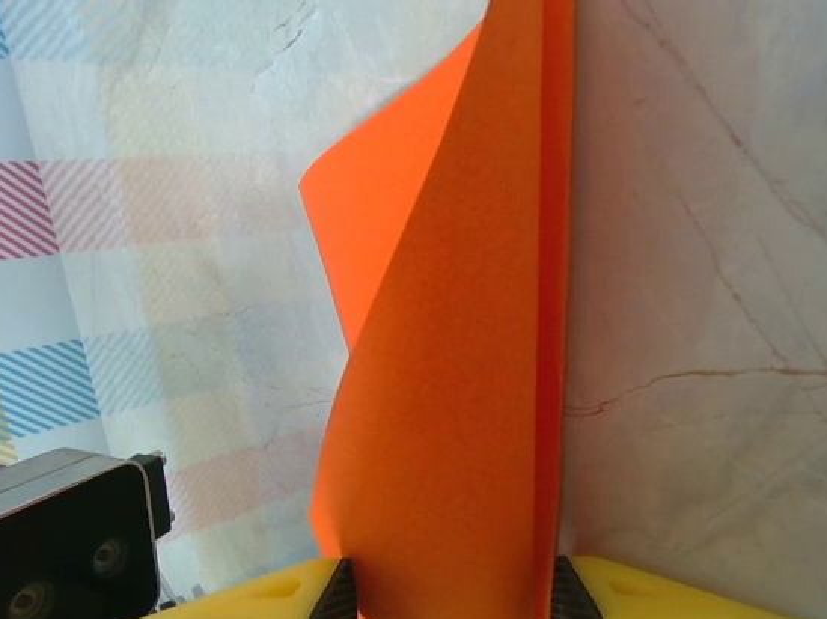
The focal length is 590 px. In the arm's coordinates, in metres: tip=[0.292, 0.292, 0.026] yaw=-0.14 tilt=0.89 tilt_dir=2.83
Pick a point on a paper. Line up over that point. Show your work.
Paper: pixel (452, 422)
Where the gripper would land: (454, 586)
Gap right in the image ≈ 0.002 m
Gap up in the image ≈ 0.030 m
Image right, in the arm's axes = (cos(yaw), sin(yaw)) = (cos(-0.14), sin(-0.14)) = (0.990, -0.140)
Image up, in the arm's axes = (-sin(yaw), cos(yaw)) = (0.140, 0.990)
Move = gap right × image right + gap up × image up = 0.002 × (0.990, -0.140) + 0.030 × (0.140, 0.990) = (0.006, 0.029) m
New position = tip + move = (0.292, 0.292) + (0.006, 0.029) = (0.298, 0.321) m
Distance to move = √(0.006² + 0.029²) = 0.030 m
Lined up before moving (within 0.02 m)? 0.030 ≥ 0.02, so no
